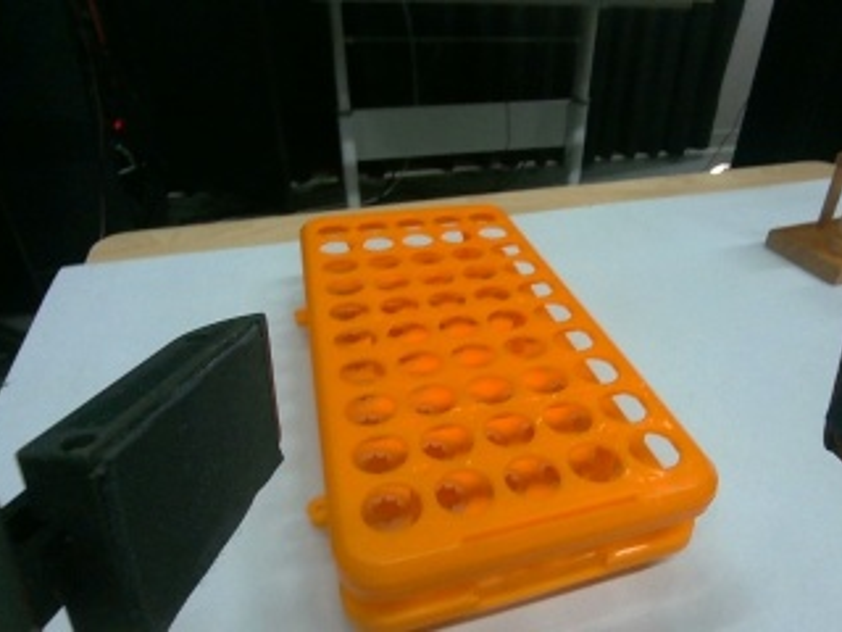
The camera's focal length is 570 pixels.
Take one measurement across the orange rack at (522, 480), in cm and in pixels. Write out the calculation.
Physical size ≈ 12.6 cm
Opposite edges: (318, 425), (660, 401)
Size in the image = sqrt((660 - 318)^2 + (425 - 401)^2) = 343 px
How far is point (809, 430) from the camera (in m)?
0.279
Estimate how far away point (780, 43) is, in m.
1.404
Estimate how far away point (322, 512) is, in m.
0.212
